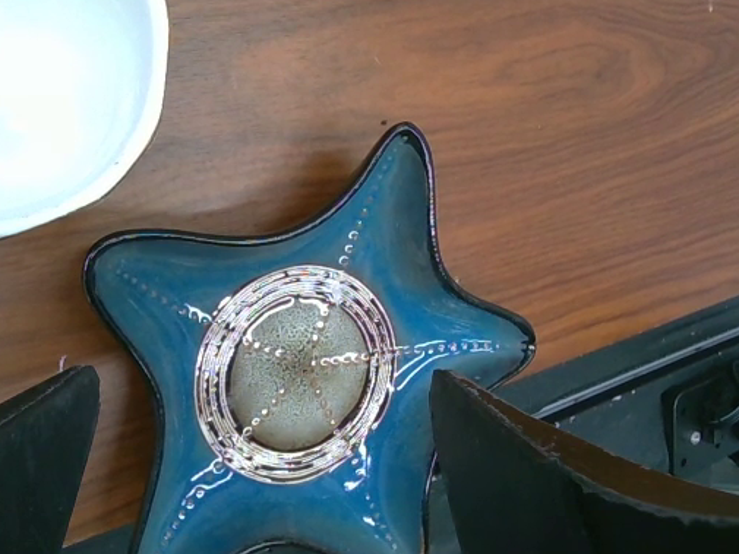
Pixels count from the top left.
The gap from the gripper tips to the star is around 12cm.
